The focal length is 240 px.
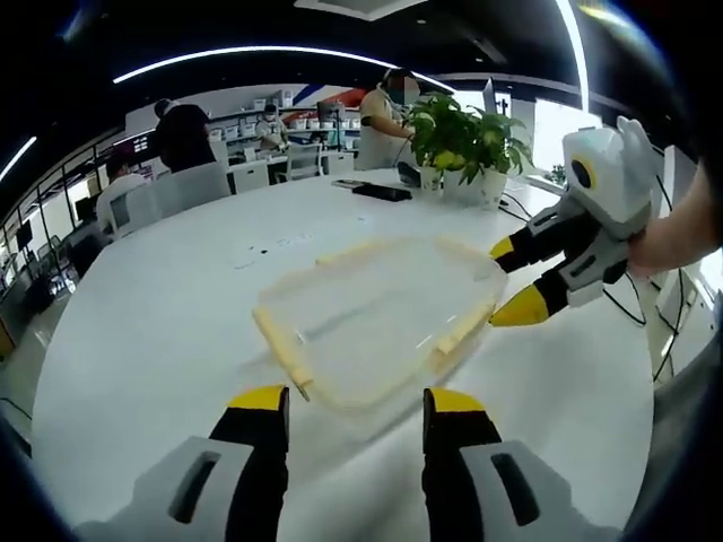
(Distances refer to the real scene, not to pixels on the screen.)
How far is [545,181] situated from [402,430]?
3.842m

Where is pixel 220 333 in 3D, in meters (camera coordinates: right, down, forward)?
(-0.138, 0.054, 0.209)

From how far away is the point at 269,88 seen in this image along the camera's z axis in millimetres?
3925

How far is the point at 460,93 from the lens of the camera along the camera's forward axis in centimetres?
452.8

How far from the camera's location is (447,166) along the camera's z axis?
52.4cm

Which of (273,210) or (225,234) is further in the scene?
(273,210)

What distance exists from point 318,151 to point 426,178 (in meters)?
2.721

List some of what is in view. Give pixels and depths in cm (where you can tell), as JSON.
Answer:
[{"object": "potted plant", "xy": [458, 136], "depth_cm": 49.4}, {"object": "food container", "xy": [379, 316]}, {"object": "yellow latch", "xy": [280, 351]}]

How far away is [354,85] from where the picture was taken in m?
4.623

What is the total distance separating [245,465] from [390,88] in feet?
6.109

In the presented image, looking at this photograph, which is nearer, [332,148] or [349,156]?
[349,156]

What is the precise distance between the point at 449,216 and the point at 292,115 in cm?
565.3

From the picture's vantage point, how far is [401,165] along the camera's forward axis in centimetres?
75.2

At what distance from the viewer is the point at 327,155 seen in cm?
297.9

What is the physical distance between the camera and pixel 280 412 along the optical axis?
0.269 ft

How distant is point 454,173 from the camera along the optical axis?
57.0cm

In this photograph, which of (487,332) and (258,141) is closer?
(487,332)

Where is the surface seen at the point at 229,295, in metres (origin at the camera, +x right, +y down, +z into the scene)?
(-0.157, 0.019, 0.264)
